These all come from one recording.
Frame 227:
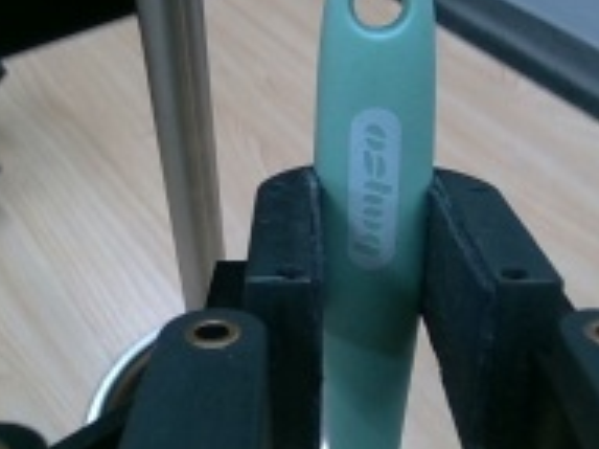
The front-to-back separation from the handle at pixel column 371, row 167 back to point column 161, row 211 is 38.5 centimeters.
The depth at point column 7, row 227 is 46.9 centimeters.
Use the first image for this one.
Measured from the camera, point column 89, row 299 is 42.8 centimeters away.
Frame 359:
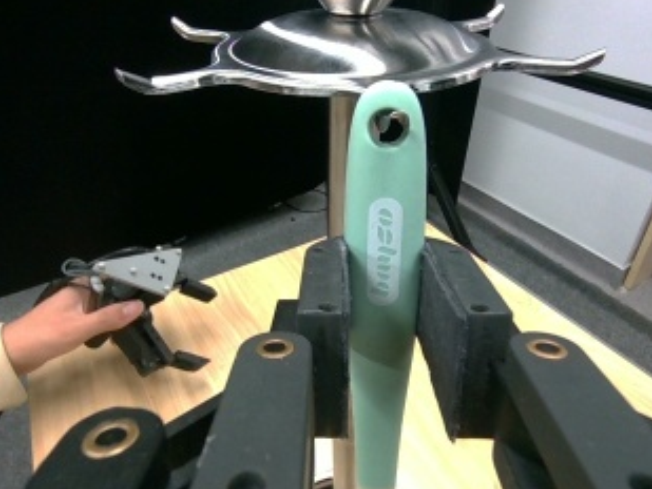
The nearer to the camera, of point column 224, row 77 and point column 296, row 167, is point column 224, row 77.
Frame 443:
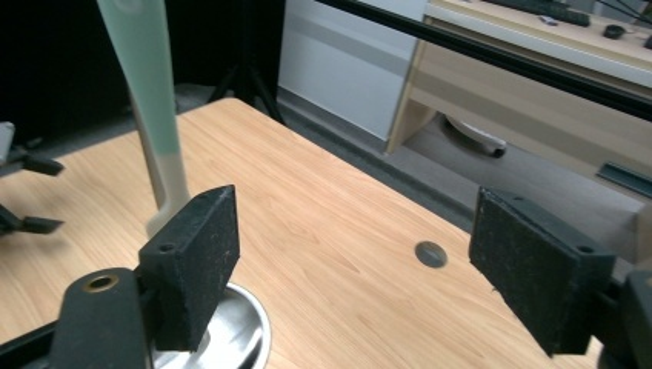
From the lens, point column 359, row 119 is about 172.4 centimeters away.
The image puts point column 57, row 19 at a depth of 123.5 centimeters.
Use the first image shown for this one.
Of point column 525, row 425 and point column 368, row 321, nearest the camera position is point column 525, row 425.
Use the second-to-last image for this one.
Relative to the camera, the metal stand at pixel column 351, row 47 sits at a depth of 11.7 centimeters.
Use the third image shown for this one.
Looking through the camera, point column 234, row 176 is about 56.9 centimeters away.
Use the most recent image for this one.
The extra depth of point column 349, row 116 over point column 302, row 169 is 114.3 centimeters.
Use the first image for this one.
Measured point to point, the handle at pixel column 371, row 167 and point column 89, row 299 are 36.5 centimeters apart.
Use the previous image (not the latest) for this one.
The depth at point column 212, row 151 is 158.4 centimeters.
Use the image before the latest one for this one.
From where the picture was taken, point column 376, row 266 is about 9.8 centimeters away.
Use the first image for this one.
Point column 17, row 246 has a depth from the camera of 45.7 centimeters.
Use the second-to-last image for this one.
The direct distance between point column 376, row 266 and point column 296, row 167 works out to 176.8 centimeters.
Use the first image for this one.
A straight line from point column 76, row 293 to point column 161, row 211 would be 8.3 centimeters long.
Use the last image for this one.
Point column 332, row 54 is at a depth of 163.4 centimeters.
